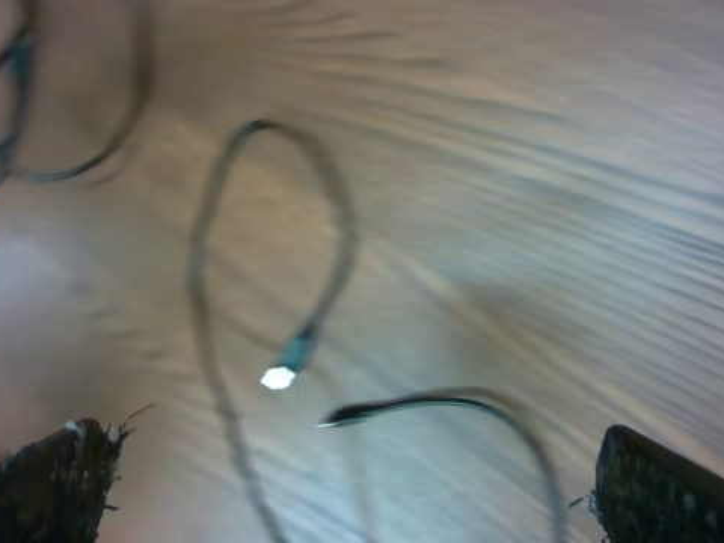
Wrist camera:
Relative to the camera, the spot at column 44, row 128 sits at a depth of 0.422 m.
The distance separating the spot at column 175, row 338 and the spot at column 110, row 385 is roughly 0.079 m.
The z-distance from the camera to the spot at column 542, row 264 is 0.290 m.
